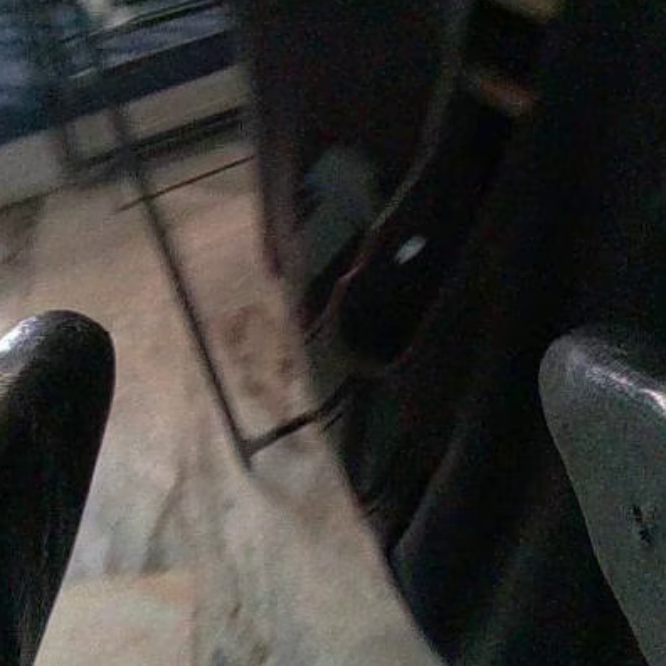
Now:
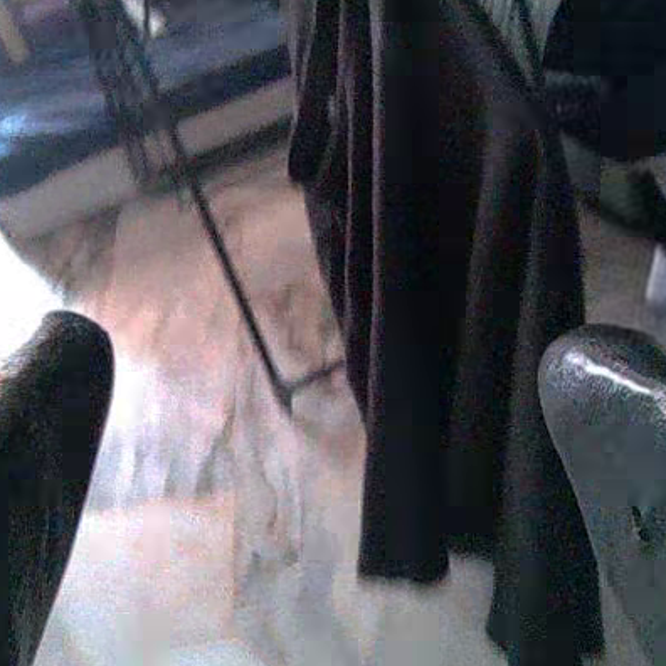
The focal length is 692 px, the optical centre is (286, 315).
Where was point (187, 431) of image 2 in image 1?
[131, 490]
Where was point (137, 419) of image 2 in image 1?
hidden
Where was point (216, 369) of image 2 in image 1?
[161, 412]
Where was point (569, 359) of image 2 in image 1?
on the gripper
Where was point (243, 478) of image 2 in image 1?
[199, 553]
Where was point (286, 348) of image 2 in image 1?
[244, 390]
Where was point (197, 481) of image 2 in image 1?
[145, 555]
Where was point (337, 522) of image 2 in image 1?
[310, 611]
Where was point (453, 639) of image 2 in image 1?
out of view
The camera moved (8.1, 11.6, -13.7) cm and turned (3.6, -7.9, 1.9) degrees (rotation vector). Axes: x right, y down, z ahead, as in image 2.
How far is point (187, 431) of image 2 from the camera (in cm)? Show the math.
Match in image 1: (131, 490)
Lens distortion: small
Without the rotation = (131, 490) rotated by (-3.6, 7.9, -1.9) degrees = (233, 536)
Parallax in y = 536 - 431 = 105 px
Pixels from centre = 536 - 315 = 221 px
Depth = (focal length * move down - pixels from centre * move ahead) / parallax = (692 * 11.6 - 221 * (-13.7)) / 105 = (8027.2 - (-3027.7)) / 105 = 11054.9 / 105 = 105.3 cm
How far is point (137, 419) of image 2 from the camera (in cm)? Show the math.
Match in image 1: hidden, so can't triangulate
Depth by eye ~ 108.7 cm
